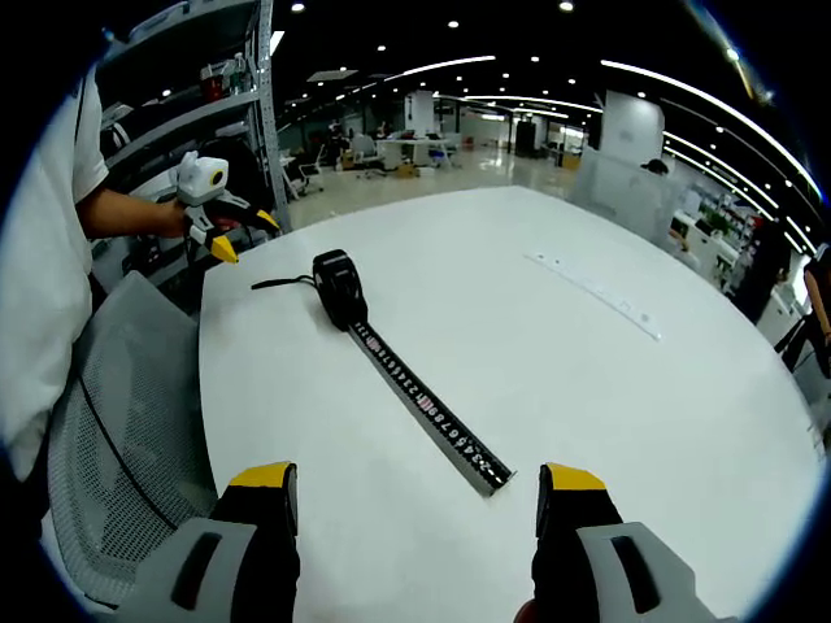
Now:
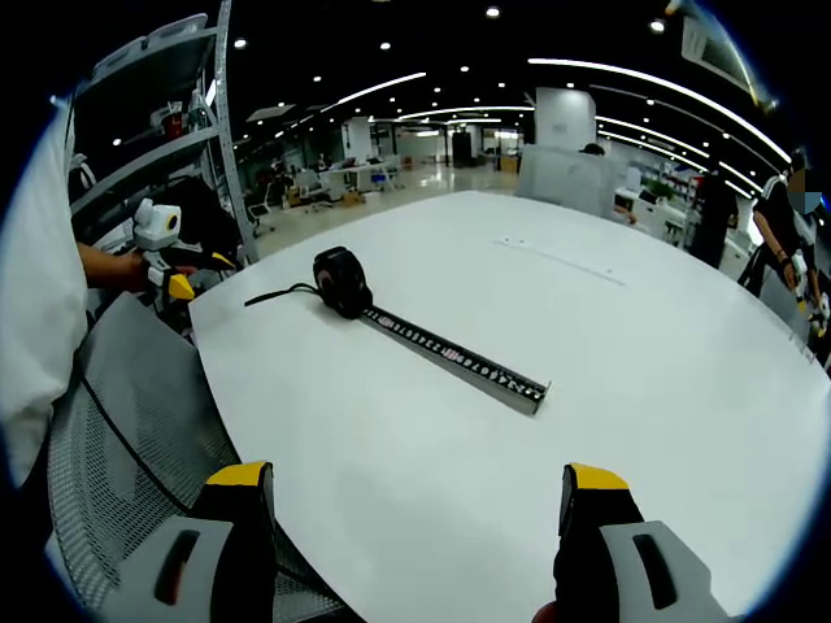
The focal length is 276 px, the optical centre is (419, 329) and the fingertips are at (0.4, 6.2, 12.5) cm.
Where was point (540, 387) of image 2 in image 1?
[506, 471]
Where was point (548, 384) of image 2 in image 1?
[515, 471]
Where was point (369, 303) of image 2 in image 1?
[362, 316]
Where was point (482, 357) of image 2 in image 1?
[455, 417]
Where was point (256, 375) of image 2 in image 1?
[240, 376]
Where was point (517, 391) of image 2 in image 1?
[478, 468]
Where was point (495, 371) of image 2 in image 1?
[464, 438]
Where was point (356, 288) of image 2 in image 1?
[350, 298]
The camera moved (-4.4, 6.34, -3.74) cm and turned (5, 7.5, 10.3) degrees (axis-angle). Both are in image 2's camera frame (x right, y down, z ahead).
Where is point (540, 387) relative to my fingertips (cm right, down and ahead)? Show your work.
Same point in image 1: (506, 471)
Lens distortion: too large to triangulate
Depth by eye ≈ 22.5 cm
Right of the camera ≈ 10.8 cm
Down from the camera ≈ 5.2 cm
From the fingertips = (right, down, depth) - fingertips = (10.8, 5.2, 22.5) - (0.4, 6.2, 12.5) = (10.4, -1.0, 10.0) cm
Between the fingers? no
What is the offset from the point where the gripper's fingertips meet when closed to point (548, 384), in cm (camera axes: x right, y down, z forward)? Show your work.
Same point in image 1: (515, 471)
Lens distortion: too large to triangulate
Depth by eye ≈ 22.8 cm
Right of the camera ≈ 11.8 cm
Down from the camera ≈ 5.1 cm
From the fingertips = (right, down, depth) - fingertips = (11.8, 5.1, 22.8) - (0.4, 6.2, 12.5) = (11.4, -1.1, 10.3) cm
Between the fingers? no
